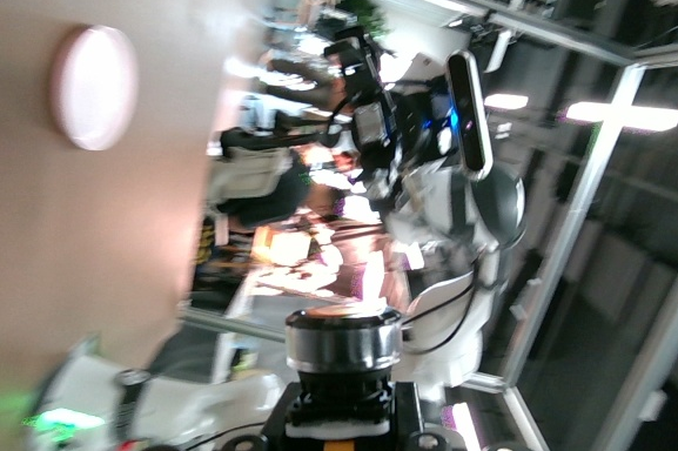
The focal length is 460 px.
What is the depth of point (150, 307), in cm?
121.0
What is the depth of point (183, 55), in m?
1.01
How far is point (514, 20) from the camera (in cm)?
117.7
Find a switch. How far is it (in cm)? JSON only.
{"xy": [342, 408], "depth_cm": 12.8}
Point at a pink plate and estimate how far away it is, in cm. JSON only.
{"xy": [94, 87], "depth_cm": 69.2}
